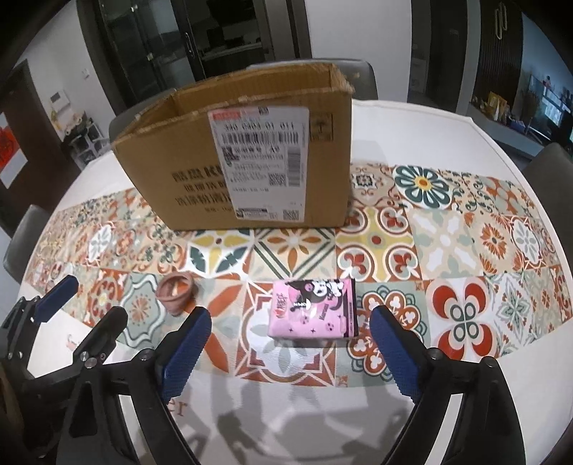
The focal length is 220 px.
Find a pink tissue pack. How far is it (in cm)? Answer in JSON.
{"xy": [313, 308], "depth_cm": 16.7}
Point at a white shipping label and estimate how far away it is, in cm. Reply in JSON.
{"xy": [263, 161], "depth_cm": 16.9}
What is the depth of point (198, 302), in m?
0.212
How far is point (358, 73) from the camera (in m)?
0.415
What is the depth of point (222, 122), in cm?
13.8
